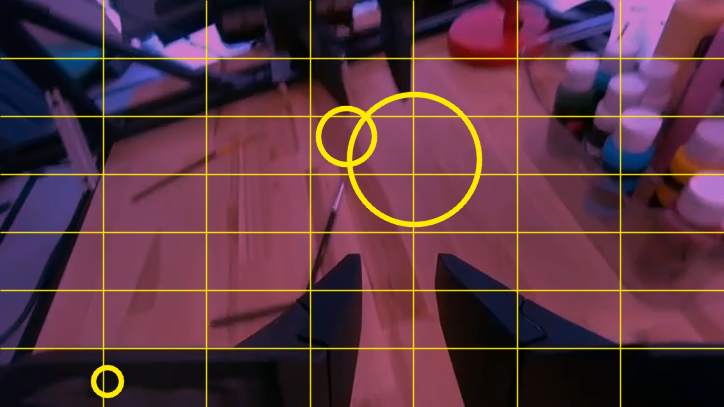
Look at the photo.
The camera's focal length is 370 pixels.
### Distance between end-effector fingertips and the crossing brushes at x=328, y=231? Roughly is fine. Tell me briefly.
My estimate: 29 centimeters.

